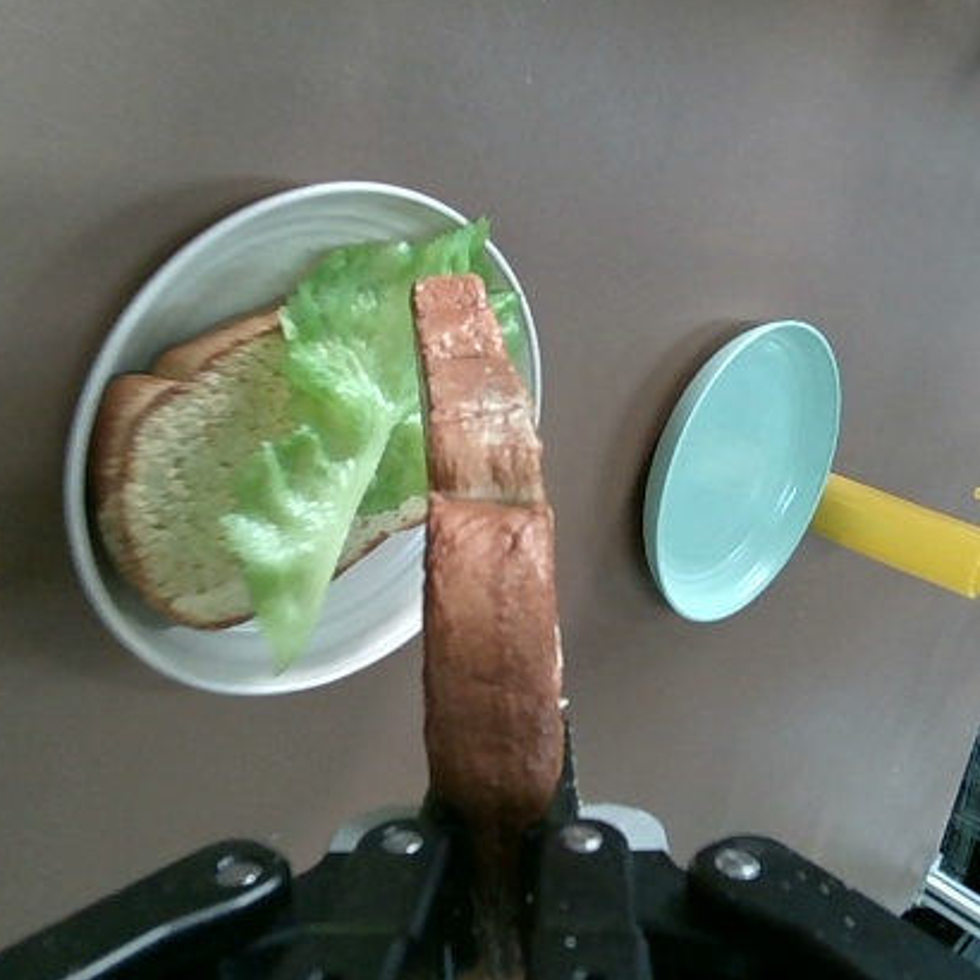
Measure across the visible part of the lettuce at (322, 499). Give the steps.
Real size ≈ 14.8 cm
Edge pixels: (274, 653), (403, 243)
Apparent size = √((403 − 274)² + (653 − 243)²) = 430 px
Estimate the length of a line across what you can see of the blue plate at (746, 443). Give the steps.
Real size ≈ 19.0 cm
Edge pixels: (685, 614), (794, 323)
Apparent size = √((794 − 685)² + (614 − 323)²) = 311 px
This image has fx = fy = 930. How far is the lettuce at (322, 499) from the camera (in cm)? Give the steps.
Depth = focal length × real size / apparent size = 930 × 14.8 / 430 = 32.0 cm
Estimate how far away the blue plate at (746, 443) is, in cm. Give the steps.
Depth = focal length × real size / apparent size = 930 × 19.0 / 311 = 56.8 cm
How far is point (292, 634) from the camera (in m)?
0.295
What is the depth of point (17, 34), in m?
0.253
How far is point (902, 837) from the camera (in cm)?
122.5
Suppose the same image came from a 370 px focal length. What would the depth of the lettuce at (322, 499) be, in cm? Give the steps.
Depth = focal length × real size / apparent size = 370 × 14.8 / 430 = 12.7 cm
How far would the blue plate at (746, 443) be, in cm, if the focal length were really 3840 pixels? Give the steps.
Depth = focal length × real size / apparent size = 3840 × 19.0 / 311 = 234.6 cm
